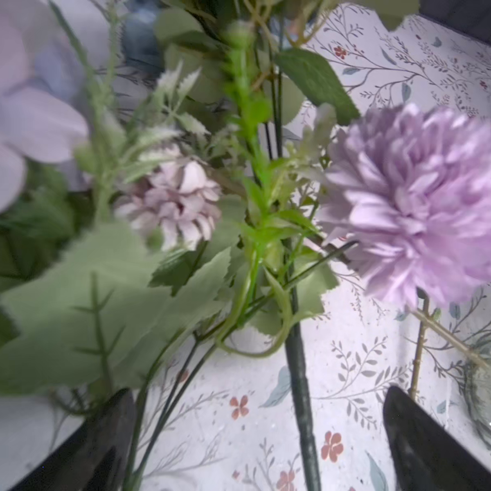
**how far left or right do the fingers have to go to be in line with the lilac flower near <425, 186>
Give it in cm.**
Just about 4.6 centimeters right.

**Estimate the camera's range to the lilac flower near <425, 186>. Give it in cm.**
The depth is 7.4 centimeters.

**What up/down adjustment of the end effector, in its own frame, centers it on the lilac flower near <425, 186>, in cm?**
Offset is 6.8 centimeters up.

